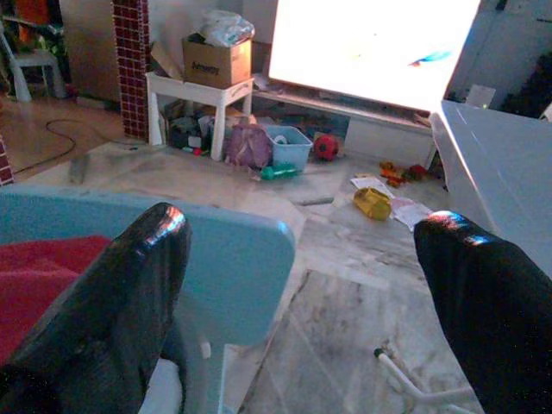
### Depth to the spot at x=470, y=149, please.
approximately 18.0 inches

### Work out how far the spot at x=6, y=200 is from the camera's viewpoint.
approximately 15.8 inches

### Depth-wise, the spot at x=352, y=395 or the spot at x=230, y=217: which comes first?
the spot at x=230, y=217

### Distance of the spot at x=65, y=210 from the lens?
approximately 15.8 inches

